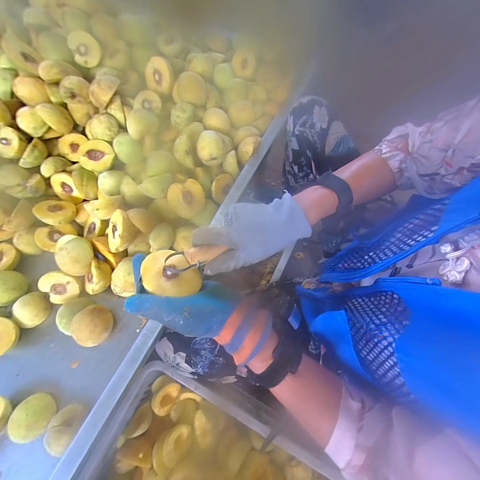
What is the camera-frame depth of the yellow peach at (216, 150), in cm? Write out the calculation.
Opposite edges: (195, 148), (233, 148)
Real span parallel to the image plane ~ 7.8 cm
Span in the image = 233 - 195 = 38 px
Focal length ~ 220 px
Distance from the camera = focal length * real span / span in the image = 220 * 7.8 / 38 = 45.2 cm
